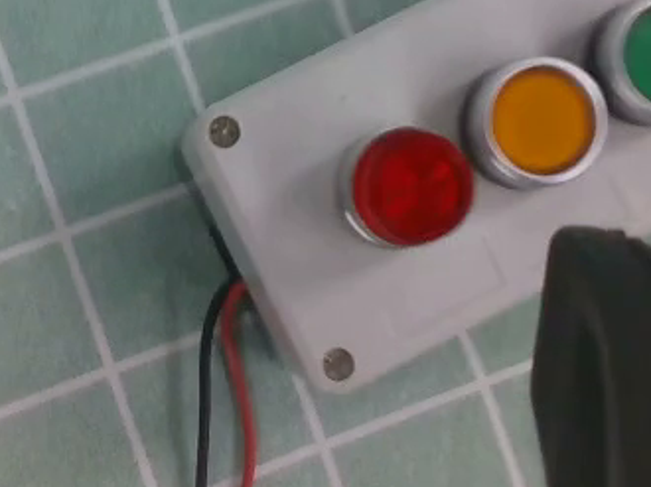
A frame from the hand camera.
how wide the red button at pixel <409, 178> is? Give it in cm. 2.6
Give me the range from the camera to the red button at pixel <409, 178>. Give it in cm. 25.1
